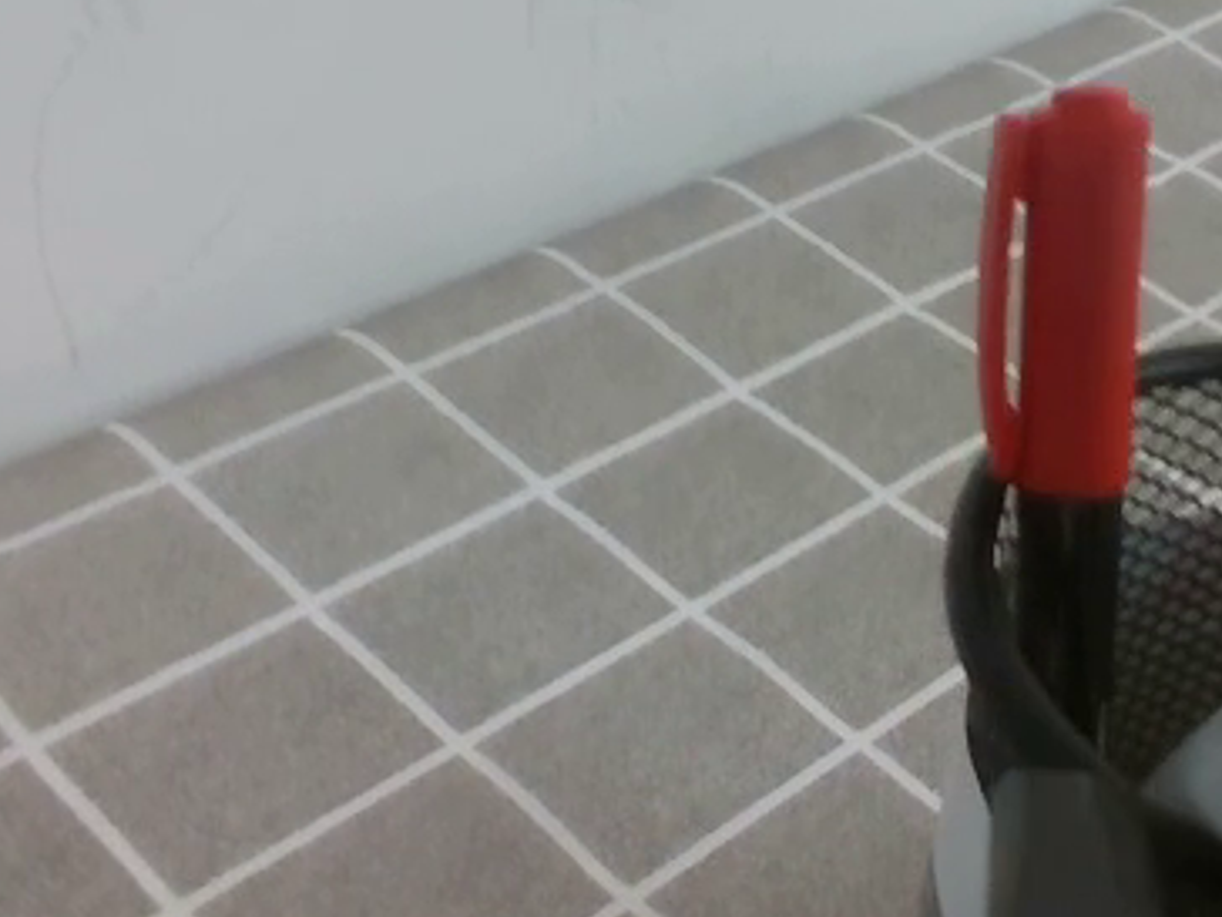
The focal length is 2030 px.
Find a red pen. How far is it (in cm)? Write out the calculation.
Pixel: (1069, 166)
Opposite edges: (986, 407), (1134, 414)
Size in the image = sqrt((1134 - 986)**2 + (414 - 407)**2) = 148 px
Real size ~ 1.5 cm
Depth = focal length * real size / size in the image = 2030 * 1.5 / 148 = 20.6 cm
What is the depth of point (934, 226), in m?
0.44
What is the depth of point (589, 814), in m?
0.31
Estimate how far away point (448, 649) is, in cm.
33.1
